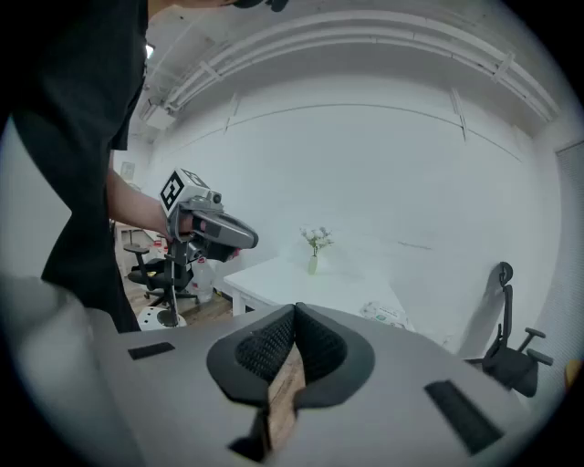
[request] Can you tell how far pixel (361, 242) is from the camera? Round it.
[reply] approx. 104 cm
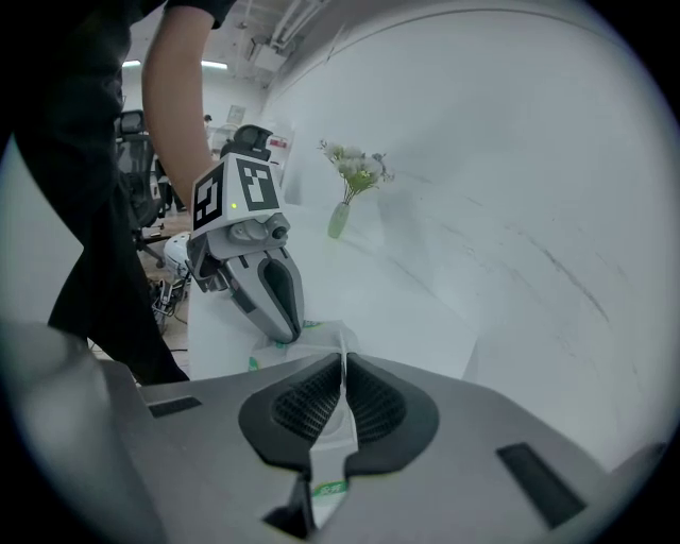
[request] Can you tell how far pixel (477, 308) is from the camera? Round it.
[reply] approx. 41 cm
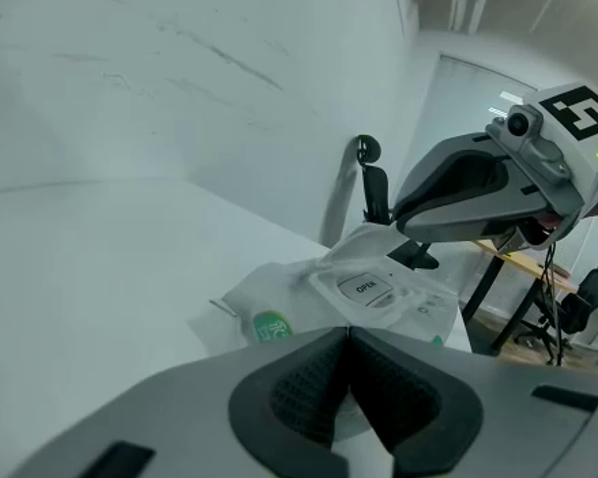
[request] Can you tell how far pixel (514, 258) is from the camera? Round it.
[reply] approx. 90 cm
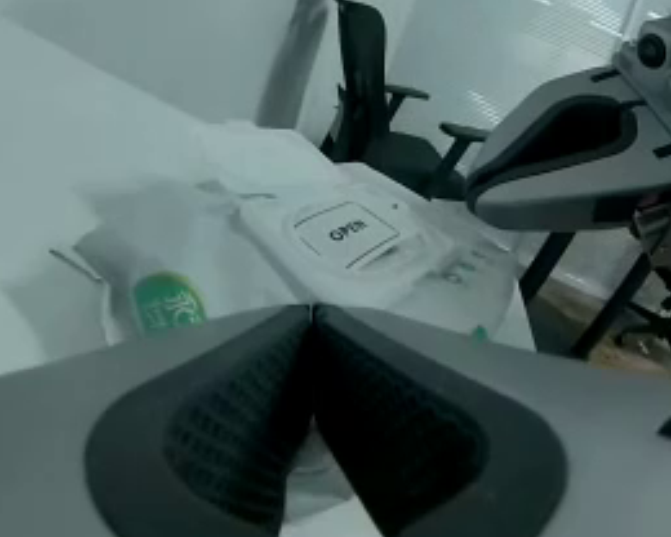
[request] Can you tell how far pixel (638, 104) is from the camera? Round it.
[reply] approx. 16 cm
